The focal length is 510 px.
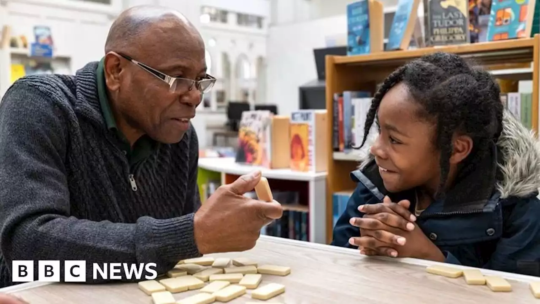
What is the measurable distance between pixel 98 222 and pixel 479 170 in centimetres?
84

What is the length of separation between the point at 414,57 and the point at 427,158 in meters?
1.14

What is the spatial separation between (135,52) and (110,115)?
0.16 metres

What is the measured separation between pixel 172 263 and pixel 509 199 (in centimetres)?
75

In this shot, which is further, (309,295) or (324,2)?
(324,2)

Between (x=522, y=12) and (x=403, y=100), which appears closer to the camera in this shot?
(x=403, y=100)

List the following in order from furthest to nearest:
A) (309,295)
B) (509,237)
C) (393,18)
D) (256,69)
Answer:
(256,69) → (393,18) → (509,237) → (309,295)

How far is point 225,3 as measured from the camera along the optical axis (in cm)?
563

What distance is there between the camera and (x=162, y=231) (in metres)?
0.97

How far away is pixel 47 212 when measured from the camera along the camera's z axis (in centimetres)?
100

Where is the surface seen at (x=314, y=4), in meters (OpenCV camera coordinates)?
(0.55, -1.81, 6.34)

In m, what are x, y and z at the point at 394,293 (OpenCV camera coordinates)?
(0.21, 0.23, 0.85)

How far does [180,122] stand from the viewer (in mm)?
1264

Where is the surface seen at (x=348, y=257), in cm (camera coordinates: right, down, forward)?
(16, 22, 108)

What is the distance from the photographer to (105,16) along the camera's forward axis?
15.3 ft

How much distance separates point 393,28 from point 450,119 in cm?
132

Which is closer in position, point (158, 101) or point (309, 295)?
point (309, 295)

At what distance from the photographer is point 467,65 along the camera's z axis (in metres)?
1.18

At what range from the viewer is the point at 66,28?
14.4ft

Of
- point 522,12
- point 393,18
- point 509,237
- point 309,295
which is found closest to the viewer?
point 309,295

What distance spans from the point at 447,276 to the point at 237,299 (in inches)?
15.4

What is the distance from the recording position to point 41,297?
33.5 inches

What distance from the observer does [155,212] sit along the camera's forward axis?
134 cm
